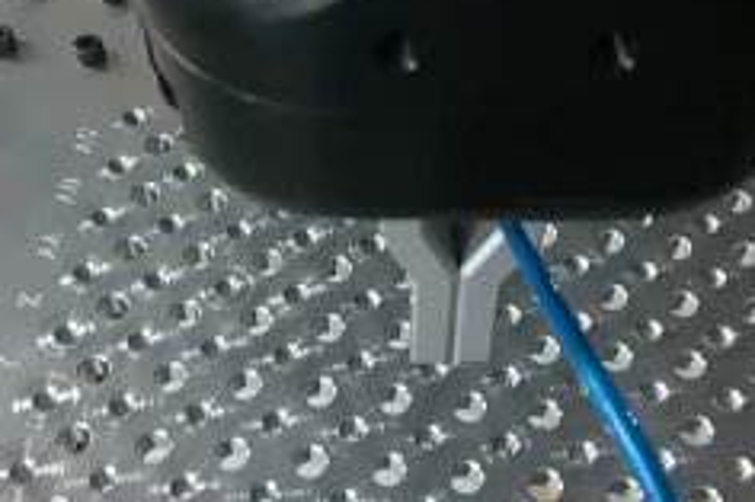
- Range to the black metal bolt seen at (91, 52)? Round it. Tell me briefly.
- Roughly 32 cm.
